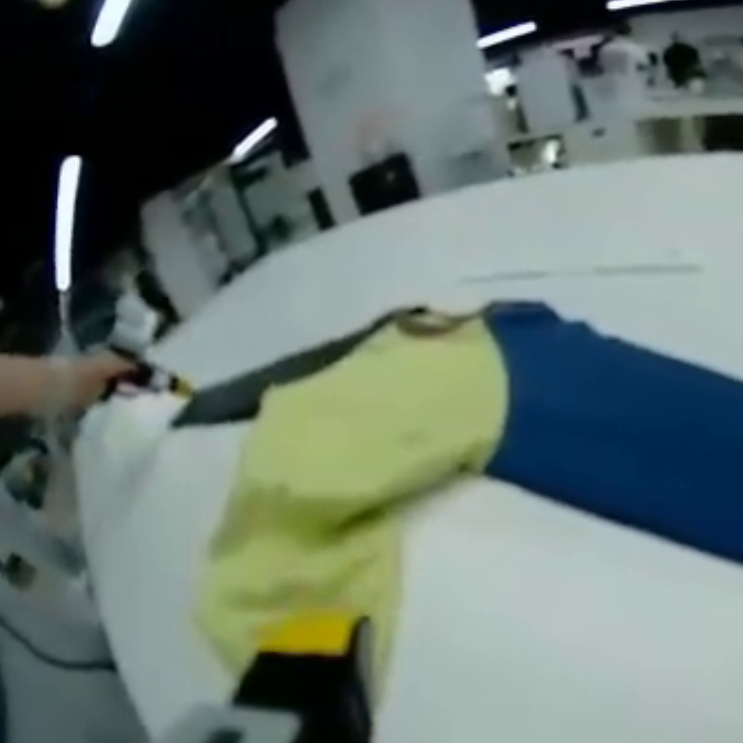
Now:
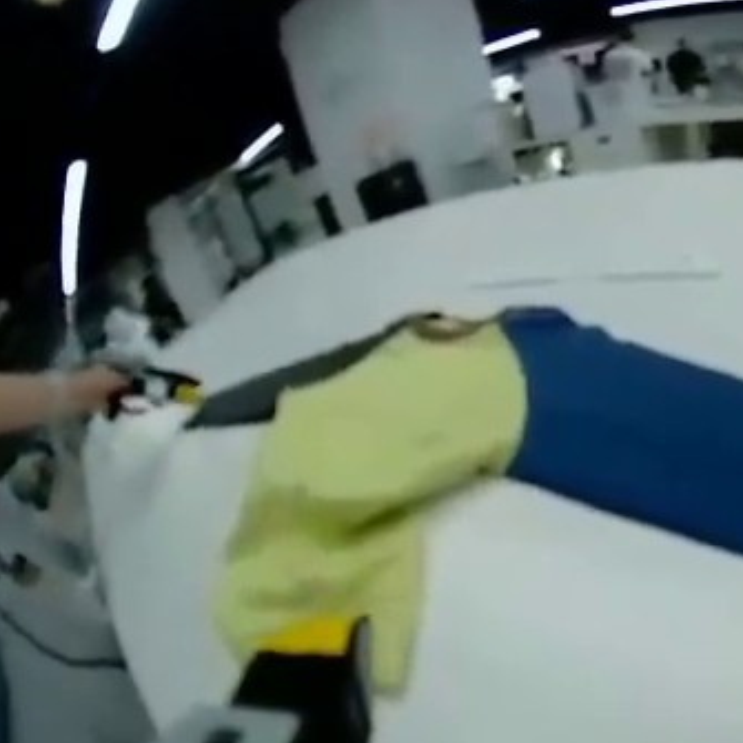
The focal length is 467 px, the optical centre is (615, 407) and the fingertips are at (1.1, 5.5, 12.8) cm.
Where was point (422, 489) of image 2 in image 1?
[399, 488]
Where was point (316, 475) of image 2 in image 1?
[297, 474]
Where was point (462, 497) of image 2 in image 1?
[439, 497]
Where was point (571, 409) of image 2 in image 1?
[553, 406]
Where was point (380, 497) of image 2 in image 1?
[359, 497]
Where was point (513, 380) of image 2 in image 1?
[496, 376]
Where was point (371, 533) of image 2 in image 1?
[352, 531]
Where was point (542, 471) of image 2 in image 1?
[522, 469]
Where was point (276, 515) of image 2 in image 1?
[259, 513]
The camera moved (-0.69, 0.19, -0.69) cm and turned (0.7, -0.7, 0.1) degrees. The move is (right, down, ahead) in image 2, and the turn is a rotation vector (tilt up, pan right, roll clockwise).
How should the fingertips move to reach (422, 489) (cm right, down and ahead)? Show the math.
In image 1: (399, 488)
Lens distortion: too large to triangulate
Depth ≈ 26.0 cm
Right of the camera ≈ -11.6 cm
Down from the camera ≈ 4.9 cm
Offset = (right, down, depth) − fingertips = (-11.6, 4.9, 26.0) − (1.1, 5.5, 12.8) = (-12.7, -0.6, 13.2) cm
Would closing now pinch that exact spot? no
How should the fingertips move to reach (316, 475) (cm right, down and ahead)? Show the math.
In image 1: (297, 474)
Lens distortion: too large to triangulate
Depth ≈ 25.5 cm
Right of the camera ≈ -19.4 cm
Down from the camera ≈ 4.4 cm
Offset = (right, down, depth) − fingertips = (-19.4, 4.4, 25.5) − (1.1, 5.5, 12.8) = (-20.5, -1.1, 12.7) cm
Would closing now pinch that exact spot? no
